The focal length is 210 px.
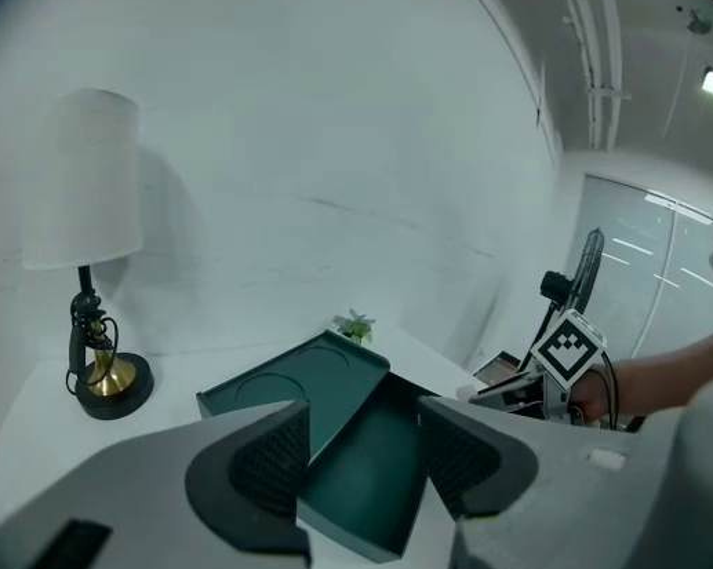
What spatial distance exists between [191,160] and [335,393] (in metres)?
0.405

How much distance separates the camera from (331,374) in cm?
29.6

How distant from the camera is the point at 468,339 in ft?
3.677

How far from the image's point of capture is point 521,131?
784mm

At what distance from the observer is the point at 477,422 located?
0.226 ft

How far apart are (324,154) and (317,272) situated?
0.234 metres

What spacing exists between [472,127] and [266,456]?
0.898 m

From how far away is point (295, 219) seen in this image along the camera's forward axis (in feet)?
1.231

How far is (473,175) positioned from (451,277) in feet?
1.283

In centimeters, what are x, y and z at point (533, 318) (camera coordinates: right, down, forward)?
(209.7, 40.0, 199.0)

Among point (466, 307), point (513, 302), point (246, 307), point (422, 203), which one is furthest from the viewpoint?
point (513, 302)

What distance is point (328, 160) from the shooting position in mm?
369

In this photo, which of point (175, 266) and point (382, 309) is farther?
point (382, 309)

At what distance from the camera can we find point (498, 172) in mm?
742

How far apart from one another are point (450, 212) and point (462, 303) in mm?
464

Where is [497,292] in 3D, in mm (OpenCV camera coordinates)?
(893, 48, 1163)

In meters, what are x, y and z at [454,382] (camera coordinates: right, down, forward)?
(0.238, 0.240, 0.448)

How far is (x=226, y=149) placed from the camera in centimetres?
27.1

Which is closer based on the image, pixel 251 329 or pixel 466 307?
pixel 251 329

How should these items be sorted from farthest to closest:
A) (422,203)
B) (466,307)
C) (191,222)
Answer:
(466,307) → (422,203) → (191,222)

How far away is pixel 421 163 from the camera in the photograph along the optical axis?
49.3 centimetres

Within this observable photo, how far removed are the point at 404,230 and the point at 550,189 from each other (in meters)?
2.057

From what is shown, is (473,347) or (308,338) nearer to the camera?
(308,338)
